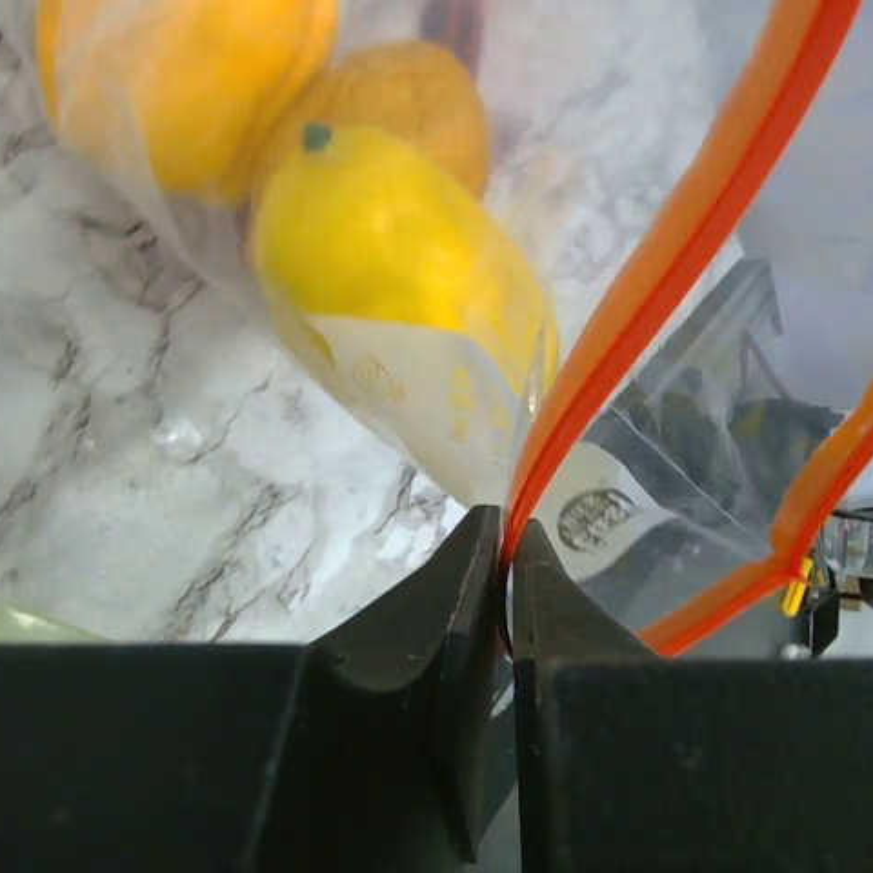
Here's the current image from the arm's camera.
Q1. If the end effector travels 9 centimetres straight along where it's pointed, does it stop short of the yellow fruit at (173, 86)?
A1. yes

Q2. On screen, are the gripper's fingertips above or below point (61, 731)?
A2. above

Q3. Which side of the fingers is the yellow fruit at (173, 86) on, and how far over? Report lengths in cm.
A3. 9.1 left

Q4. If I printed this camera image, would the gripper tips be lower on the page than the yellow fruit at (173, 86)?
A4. yes

